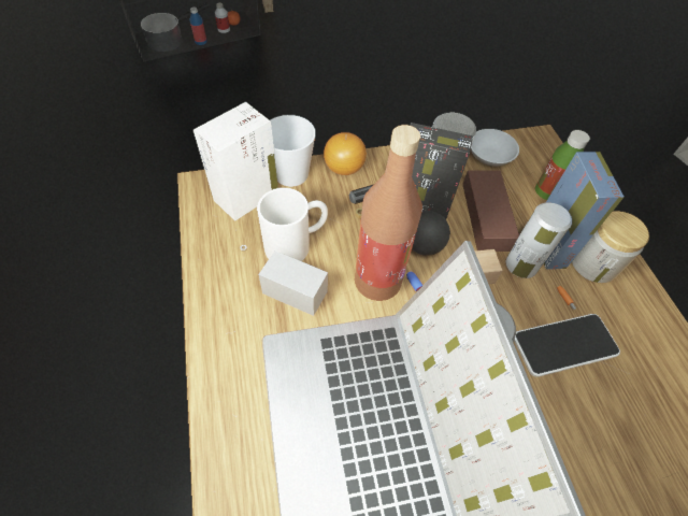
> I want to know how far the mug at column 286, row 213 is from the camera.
75.9 cm
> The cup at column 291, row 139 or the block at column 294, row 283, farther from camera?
the cup
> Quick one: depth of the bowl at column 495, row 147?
92.8 cm
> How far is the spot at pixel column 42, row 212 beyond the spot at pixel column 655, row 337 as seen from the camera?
96.2 cm
